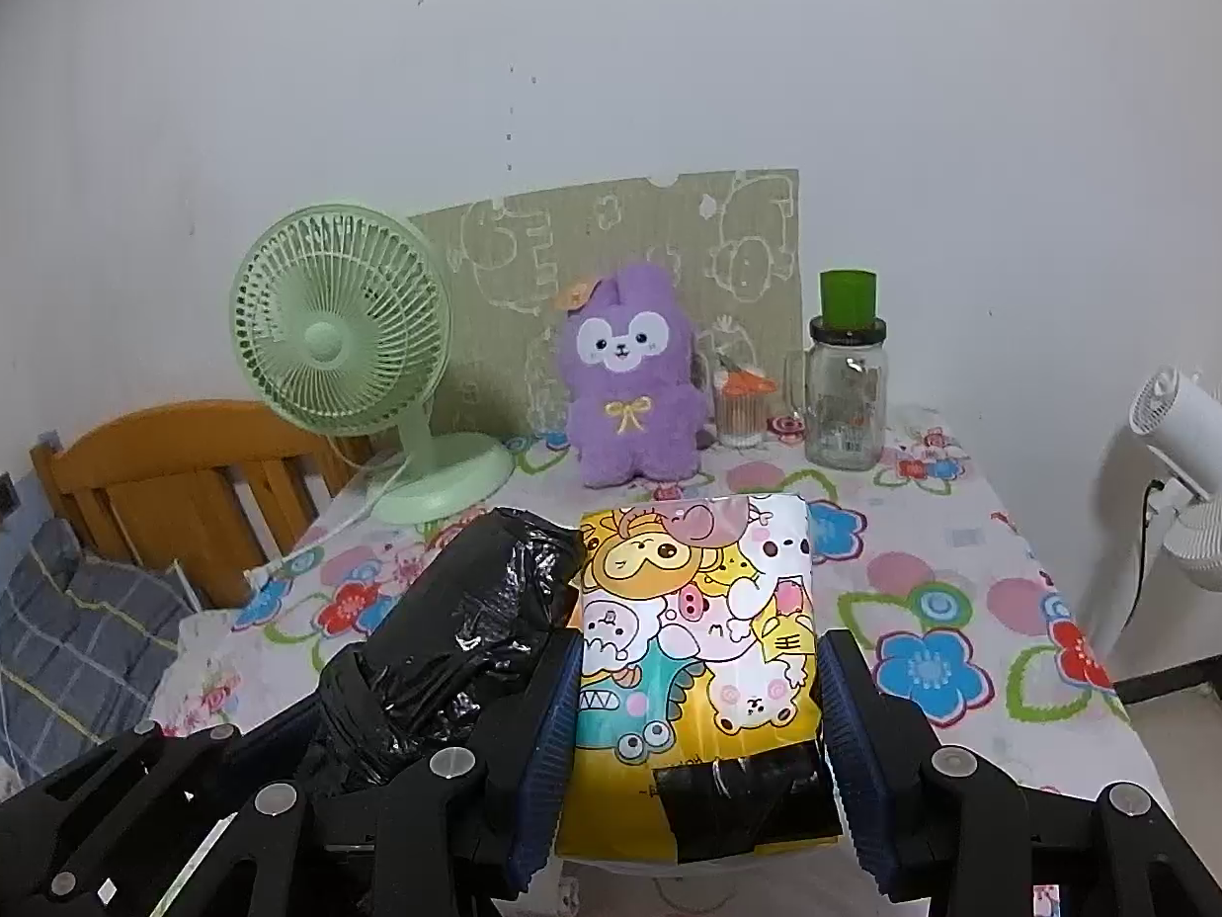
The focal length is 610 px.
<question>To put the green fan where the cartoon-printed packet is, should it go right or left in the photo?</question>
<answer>right</answer>
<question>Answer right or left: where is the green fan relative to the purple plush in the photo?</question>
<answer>left</answer>
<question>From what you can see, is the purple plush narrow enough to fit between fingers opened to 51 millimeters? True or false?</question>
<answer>false</answer>
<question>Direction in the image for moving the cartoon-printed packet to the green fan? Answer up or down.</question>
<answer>up</answer>
